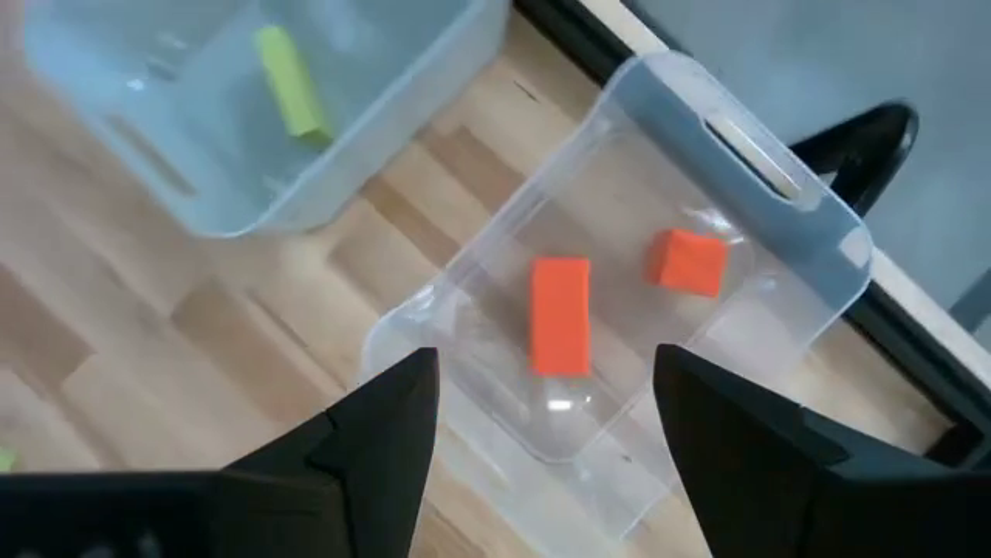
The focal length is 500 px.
**What horizontal direction, left or right, takes the red-orange cube at (686,254) to the lime green bar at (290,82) in this picture?**
left

**Toward the lime green bar, does the red-orange cube at (686,254) need to move up or down in the image?**
up

